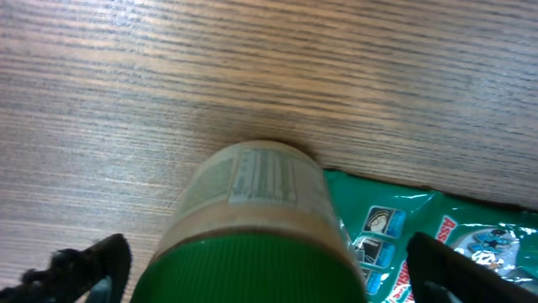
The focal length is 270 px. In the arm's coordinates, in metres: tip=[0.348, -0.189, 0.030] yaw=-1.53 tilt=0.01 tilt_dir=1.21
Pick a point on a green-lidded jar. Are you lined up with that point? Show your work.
Green-lidded jar: pixel (255, 247)
Going straight down, the gripper lands at: (269, 183)
Error right in the picture ≈ -0.002 m
Error up in the picture ≈ 0.021 m, ignoring height (the point only appears below the landing spot because of the viewpoint)
Picture right, in the arm's axes = (cos(yaw), sin(yaw)) = (cos(-1.53), sin(-1.53)) = (0.041, -0.999)
Picture up, in the arm's axes = (-sin(yaw), cos(yaw)) = (0.999, 0.041)
Move = error right × picture right + error up × picture up = -0.002 × (0.041, -0.999) + 0.021 × (0.999, 0.041) = (0.021, 0.003) m
Target = tip + move = (0.348, -0.189) + (0.021, 0.003) = (0.369, -0.186) m
Distance to move = √(0.021² + 0.003²) = 0.021 m
Lined up (within 0.02 m)? 0.021 ≥ 0.02, so no
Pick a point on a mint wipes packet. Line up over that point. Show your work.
Mint wipes packet: pixel (385, 210)
Going straight down, the gripper lands at: (269, 183)
Error right in the picture ≈ 0.058 m
Error up in the picture ≈ -0.012 m
Picture right, in the arm's axes = (cos(yaw), sin(yaw)) = (cos(-1.53), sin(-1.53)) = (0.041, -0.999)
Picture up, in the arm's axes = (-sin(yaw), cos(yaw)) = (0.999, 0.041)
Move = error right × picture right + error up × picture up = 0.058 × (0.041, -0.999) + (-0.012) × (0.999, 0.041) = (-0.010, -0.058) m
Target = tip + move = (0.348, -0.189) + (-0.010, -0.058) = (0.338, -0.247) m
Distance to move = √((-0.010)² + (-0.058)²) = 0.059 m
Lined up before moving (within 0.02 m)? 0.059 ≥ 0.02, so no
